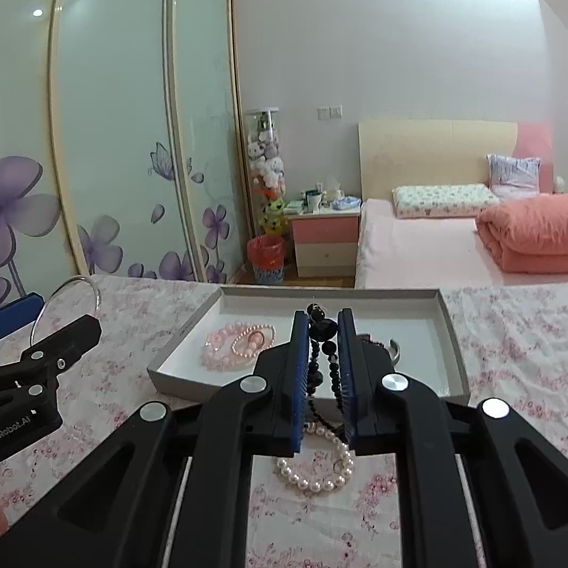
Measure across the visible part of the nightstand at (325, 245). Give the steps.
Physical size: about 46.0 cm
Opposite edges: (323, 208), (327, 276)
Size in the image = sqrt((327 - 323)^2 + (276 - 208)^2) = 68 px
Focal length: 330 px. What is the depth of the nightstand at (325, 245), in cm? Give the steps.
Distance = focal length * physical size / size in the image = 330 * 46.0 / 68 = 223.2 cm
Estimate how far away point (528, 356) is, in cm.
30.7
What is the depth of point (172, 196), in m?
1.557
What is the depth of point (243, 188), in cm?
242.4
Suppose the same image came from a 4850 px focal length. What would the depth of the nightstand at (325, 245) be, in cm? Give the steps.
Distance = focal length * physical size / size in the image = 4850 * 46.0 / 68 = 3280.9 cm
